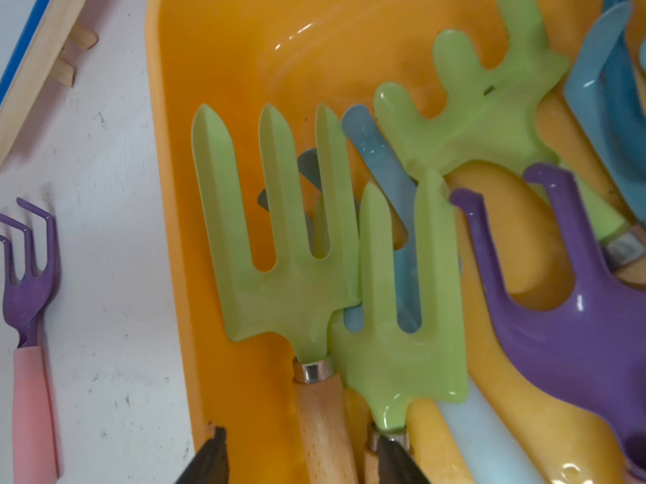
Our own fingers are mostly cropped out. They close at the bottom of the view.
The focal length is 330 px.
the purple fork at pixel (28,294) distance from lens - 26.7 centimetres
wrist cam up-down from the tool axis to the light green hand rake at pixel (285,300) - 1.5 centimetres up
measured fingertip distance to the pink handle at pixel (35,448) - 25.7 centimetres
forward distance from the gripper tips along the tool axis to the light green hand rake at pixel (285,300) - 6.0 centimetres
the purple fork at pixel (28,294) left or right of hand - Left
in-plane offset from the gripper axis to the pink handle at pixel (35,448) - 19.7 centimetres left and 13.1 centimetres down
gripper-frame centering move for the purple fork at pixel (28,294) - 22.0 centimetres left and 4.6 centimetres down
